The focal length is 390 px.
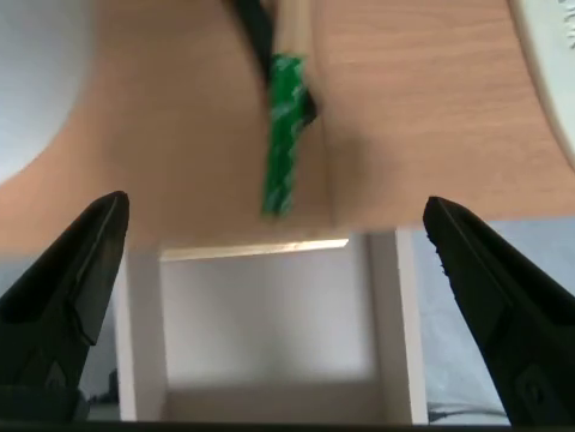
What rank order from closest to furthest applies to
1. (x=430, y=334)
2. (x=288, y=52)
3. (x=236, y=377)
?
(x=288, y=52), (x=236, y=377), (x=430, y=334)

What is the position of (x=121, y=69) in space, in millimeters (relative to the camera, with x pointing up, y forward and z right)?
(82, 210, -92)

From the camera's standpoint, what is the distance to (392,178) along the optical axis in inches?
8.43

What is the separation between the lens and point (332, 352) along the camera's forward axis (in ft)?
2.062

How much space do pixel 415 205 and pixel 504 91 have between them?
0.259ft

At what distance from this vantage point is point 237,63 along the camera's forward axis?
0.215 m

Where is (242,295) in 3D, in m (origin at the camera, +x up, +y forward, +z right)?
(-0.130, 0.634, -0.074)

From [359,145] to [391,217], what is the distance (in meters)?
0.042

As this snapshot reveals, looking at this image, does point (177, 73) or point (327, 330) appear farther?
point (327, 330)

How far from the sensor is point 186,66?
213 mm

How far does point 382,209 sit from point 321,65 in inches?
3.36

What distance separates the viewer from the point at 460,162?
0.217 meters

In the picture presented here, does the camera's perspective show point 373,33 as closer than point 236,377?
Yes

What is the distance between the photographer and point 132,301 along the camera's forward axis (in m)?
0.470

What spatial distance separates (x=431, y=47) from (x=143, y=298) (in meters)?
0.449

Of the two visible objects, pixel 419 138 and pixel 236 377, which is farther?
pixel 236 377

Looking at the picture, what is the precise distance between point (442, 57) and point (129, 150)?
0.178 metres

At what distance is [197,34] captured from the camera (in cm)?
21.5

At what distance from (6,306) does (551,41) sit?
0.859ft

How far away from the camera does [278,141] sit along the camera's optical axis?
7.44 inches

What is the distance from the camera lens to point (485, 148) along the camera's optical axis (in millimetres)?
218

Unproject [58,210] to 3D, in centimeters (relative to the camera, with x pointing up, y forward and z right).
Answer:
(0.3, 20.2, -12.5)

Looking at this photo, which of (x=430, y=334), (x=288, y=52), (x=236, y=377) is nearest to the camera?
(x=288, y=52)
